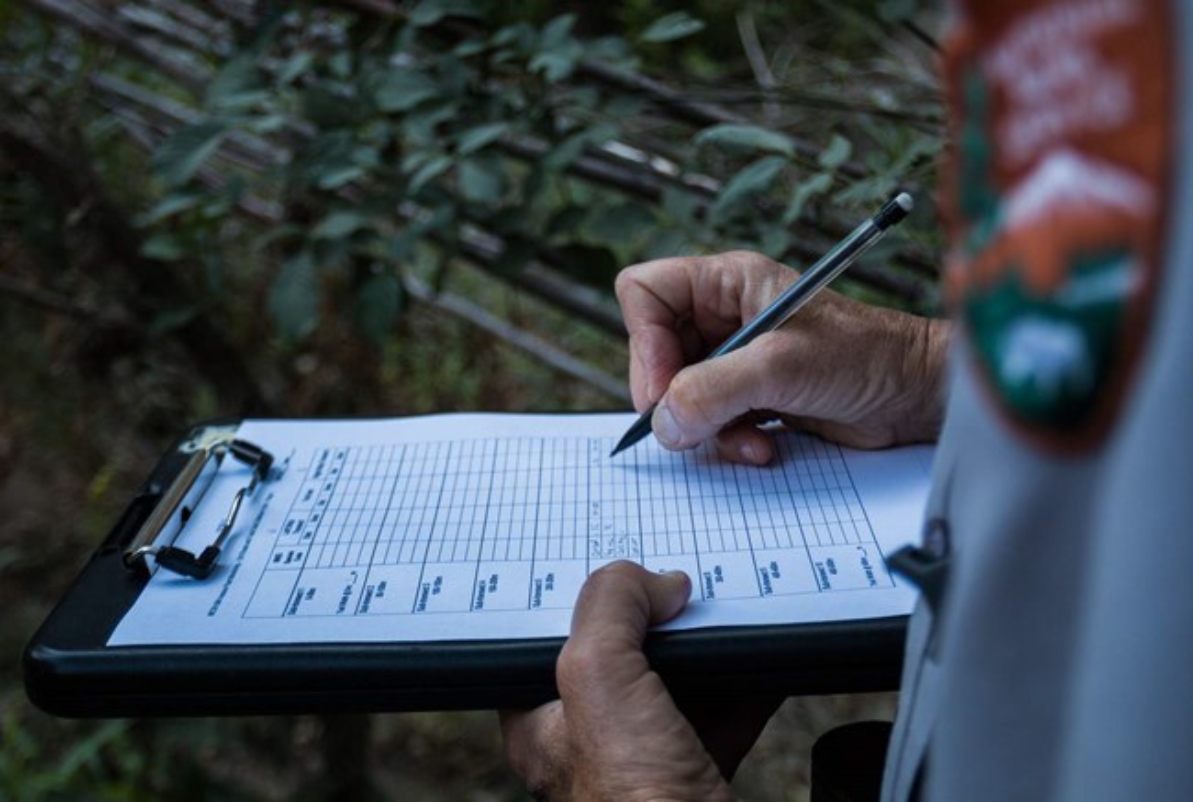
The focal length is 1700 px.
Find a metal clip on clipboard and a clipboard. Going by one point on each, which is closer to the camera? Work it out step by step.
Metal clip on clipboard: at (186, 505), depth ≈ 63.9 cm
Clipboard: at (384, 665), depth ≈ 54.8 cm
Compare the depths: 54.8 < 63.9
Closer: clipboard
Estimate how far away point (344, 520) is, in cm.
62.6
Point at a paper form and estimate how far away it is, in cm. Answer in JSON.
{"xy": [527, 534], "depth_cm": 61.2}
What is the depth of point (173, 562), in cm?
59.2
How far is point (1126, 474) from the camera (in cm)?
37.0
